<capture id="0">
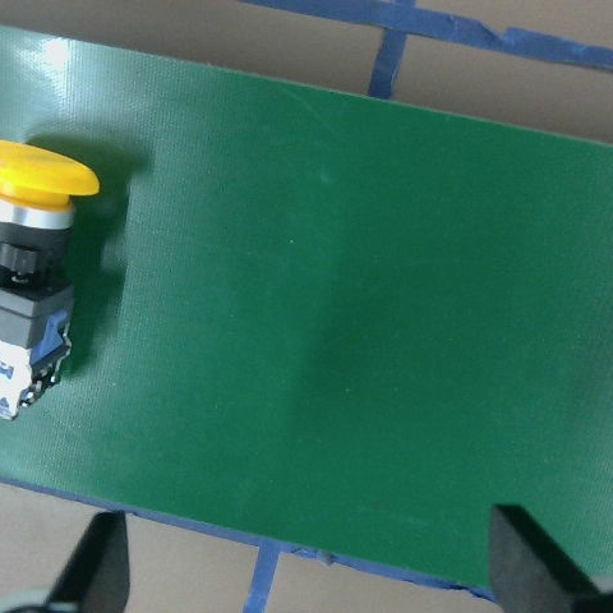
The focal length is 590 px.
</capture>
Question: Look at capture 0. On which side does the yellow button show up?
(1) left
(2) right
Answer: 1

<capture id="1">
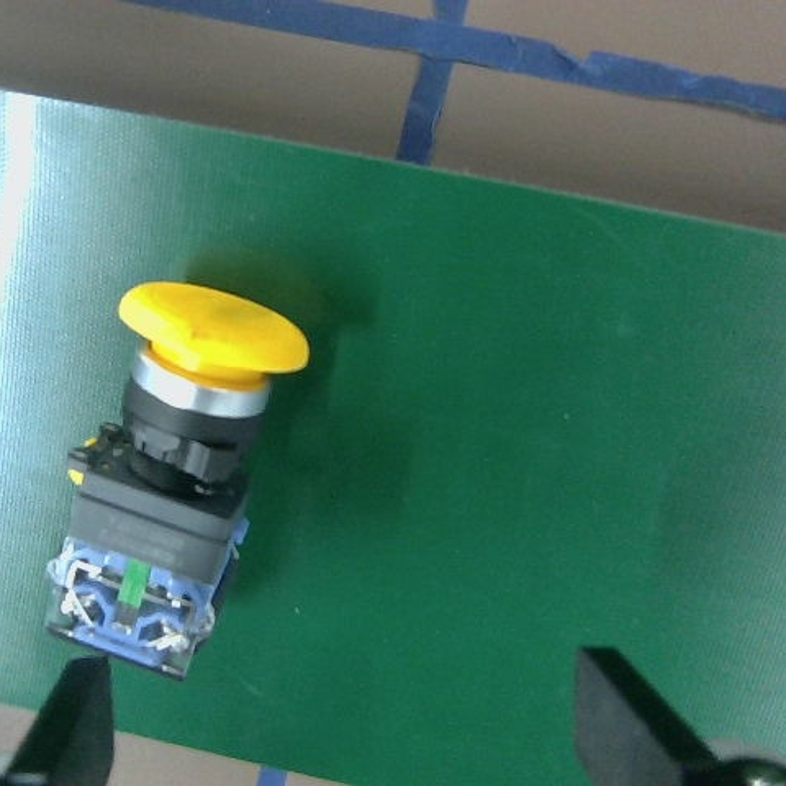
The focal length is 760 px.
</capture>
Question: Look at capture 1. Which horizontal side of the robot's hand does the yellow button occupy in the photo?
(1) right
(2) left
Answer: 2

